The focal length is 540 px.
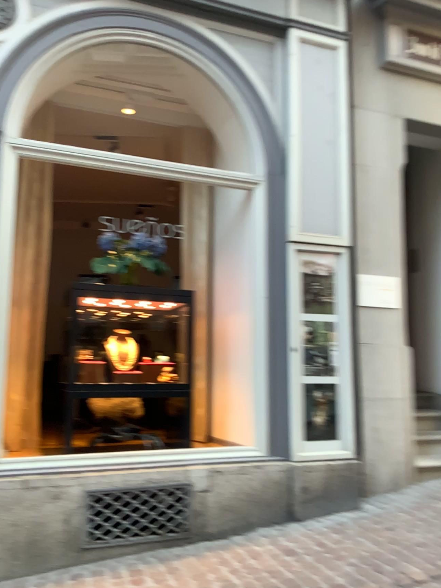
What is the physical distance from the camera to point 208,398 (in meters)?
4.39

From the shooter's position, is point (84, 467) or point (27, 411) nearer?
point (84, 467)

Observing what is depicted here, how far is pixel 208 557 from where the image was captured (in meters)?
3.22

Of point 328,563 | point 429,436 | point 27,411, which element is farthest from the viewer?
point 429,436

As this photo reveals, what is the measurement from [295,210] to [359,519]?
224cm

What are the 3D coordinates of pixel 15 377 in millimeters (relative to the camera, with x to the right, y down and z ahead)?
(-1503, 614, 3974)

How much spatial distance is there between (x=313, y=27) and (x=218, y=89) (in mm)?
976

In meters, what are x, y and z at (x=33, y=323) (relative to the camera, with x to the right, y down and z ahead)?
(-1.42, 0.23, 4.12)

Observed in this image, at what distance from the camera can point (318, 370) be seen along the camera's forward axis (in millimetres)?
4233

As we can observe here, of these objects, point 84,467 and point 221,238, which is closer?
point 84,467

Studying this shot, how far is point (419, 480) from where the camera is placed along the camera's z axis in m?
4.36

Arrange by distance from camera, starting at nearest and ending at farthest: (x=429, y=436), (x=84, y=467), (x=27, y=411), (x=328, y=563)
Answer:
(x=328, y=563) → (x=84, y=467) → (x=27, y=411) → (x=429, y=436)

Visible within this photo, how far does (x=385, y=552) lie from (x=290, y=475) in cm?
82

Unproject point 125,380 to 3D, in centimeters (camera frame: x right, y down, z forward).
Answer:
(-72, 66, 412)

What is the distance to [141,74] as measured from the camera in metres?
4.13

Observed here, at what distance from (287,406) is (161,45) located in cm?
271

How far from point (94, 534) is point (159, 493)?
1.47 feet

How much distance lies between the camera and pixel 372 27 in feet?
14.4

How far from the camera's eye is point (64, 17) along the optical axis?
12.3ft

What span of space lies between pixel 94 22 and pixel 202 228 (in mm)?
1748

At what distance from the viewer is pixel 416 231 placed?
4.82 m

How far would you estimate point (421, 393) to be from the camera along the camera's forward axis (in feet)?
14.7
